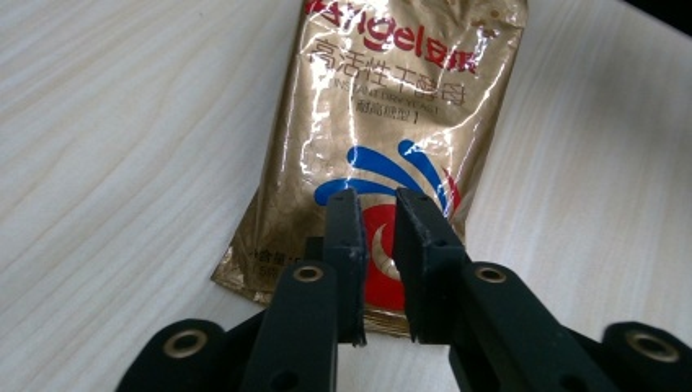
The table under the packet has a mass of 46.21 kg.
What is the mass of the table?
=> 46.21 kg
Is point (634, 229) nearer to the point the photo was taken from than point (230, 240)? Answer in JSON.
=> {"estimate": false}
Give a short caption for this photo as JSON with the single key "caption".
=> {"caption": "A robot gripper over a shiny packet on a table"}
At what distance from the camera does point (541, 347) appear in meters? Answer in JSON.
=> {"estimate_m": 0.05}
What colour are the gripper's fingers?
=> Black
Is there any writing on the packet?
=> Yes, there is writing on the packet.
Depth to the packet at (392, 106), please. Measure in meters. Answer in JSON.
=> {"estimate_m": 0.11}
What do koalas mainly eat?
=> Koalas mainly eat eucalyptus leaves.
